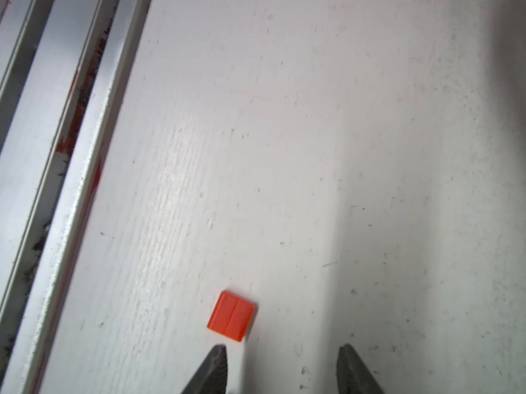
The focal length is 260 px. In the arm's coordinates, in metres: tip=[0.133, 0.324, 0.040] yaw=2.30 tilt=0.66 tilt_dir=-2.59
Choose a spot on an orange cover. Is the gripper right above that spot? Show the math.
Orange cover: pixel (231, 316)
Where the gripper would land: (274, 336)
Error right in the picture ≈ -0.020 m
Error up in the picture ≈ 0.010 m
Picture right, in the arm's axes = (cos(yaw), sin(yaw)) = (cos(2.30), sin(2.30)) = (-0.666, 0.746)
Picture up, in the arm's axes = (-sin(yaw), cos(yaw)) = (-0.746, -0.666)
Move = error right · picture right + error up · picture up = -0.020 · (-0.666, 0.746) + 0.010 · (-0.746, -0.666) = (0.006, -0.022) m
Target = tip + move = (0.133, 0.324) + (0.006, -0.022) = (0.139, 0.302) m
Distance to move = √(0.006² + (-0.022)²) = 0.023 m
Lined up (within 0.02 m)? 0.023 ≥ 0.02, so no
